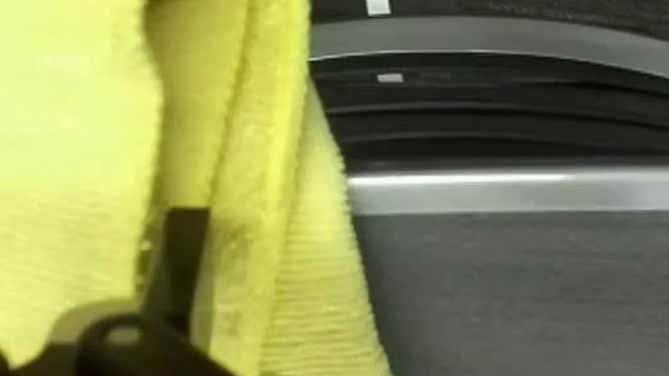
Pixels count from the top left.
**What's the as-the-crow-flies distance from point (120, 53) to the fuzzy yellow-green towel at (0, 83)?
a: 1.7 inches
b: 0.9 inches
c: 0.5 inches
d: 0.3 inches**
b

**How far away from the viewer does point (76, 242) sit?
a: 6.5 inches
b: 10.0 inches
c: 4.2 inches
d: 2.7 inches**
a

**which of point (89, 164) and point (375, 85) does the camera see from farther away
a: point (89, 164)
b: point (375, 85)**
b

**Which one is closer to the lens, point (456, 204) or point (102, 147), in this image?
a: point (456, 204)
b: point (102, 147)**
b

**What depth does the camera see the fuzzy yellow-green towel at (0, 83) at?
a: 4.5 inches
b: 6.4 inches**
b

